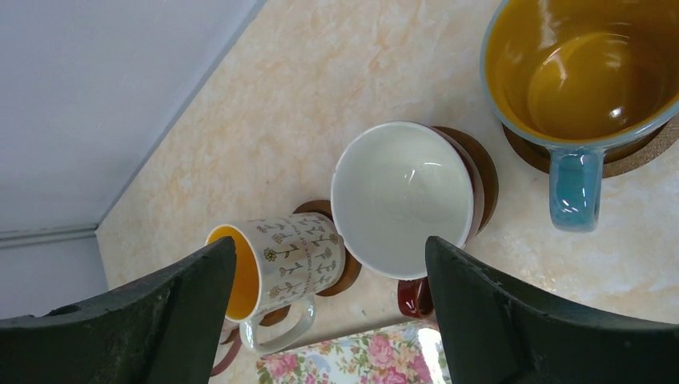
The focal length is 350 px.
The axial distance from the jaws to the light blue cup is 14.1 centimeters.
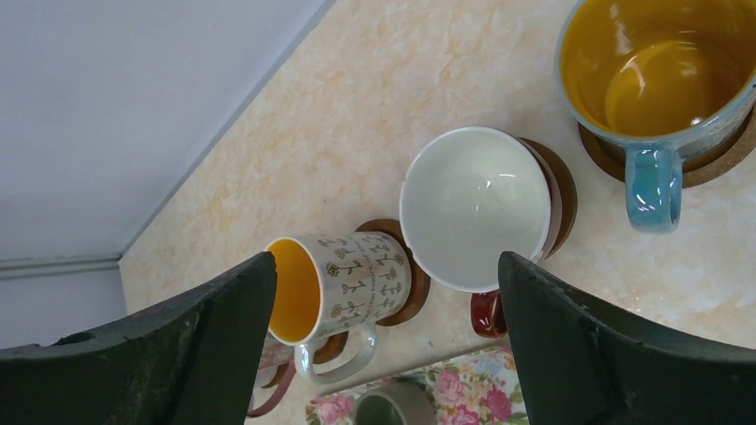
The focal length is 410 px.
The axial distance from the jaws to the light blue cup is 13.6 centimeters.
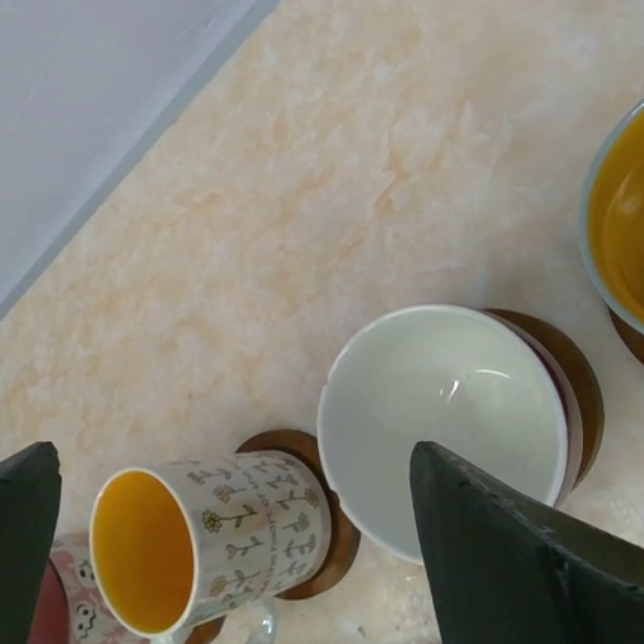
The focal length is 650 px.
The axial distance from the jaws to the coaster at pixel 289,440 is 15.3 centimeters.
